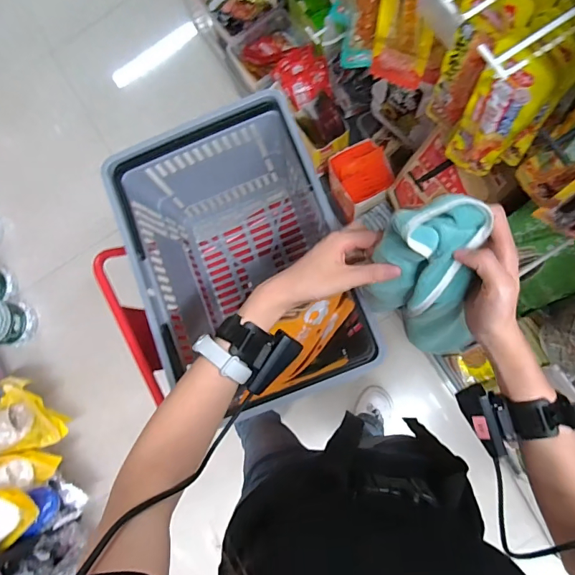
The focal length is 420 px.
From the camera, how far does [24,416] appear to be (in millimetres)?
1315

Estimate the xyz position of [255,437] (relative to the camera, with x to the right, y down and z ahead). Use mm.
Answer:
(-64, 310, 849)

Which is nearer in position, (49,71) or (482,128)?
(482,128)

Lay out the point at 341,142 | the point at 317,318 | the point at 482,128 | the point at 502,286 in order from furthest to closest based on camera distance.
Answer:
the point at 341,142, the point at 317,318, the point at 482,128, the point at 502,286

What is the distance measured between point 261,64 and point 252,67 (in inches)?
1.25

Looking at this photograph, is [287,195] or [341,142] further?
[341,142]

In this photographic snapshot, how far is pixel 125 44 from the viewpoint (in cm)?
211.9

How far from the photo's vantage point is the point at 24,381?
1.400 m

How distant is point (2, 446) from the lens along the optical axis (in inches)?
50.22

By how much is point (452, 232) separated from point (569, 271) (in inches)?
20.29

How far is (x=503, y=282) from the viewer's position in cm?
33.8

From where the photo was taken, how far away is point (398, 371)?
59.73 inches

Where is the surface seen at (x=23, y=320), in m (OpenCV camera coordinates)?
(-0.948, 0.125, 1.548)

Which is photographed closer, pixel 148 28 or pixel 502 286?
pixel 502 286

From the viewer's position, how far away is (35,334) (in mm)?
1580

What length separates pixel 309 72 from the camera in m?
1.161

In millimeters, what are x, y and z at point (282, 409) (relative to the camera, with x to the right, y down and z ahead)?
(-16, 412, 1384)

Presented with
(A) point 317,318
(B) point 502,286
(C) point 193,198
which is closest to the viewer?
(B) point 502,286

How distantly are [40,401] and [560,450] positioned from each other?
1453mm

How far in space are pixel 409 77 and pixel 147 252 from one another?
48.5 centimetres

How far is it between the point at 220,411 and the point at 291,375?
0.666 ft

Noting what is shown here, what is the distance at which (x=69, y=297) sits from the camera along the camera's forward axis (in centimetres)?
162.3

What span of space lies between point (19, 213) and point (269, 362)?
1.765 metres
